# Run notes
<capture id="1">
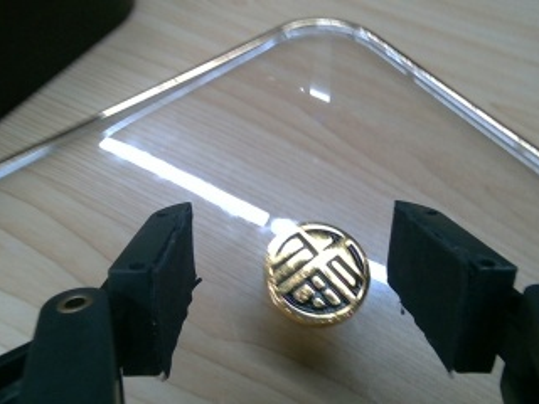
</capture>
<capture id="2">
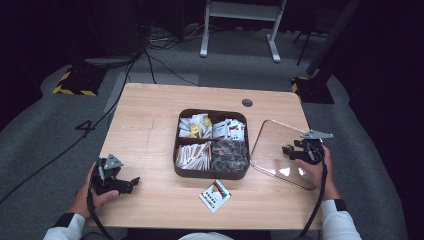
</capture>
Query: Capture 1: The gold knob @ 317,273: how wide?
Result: 38 millimetres
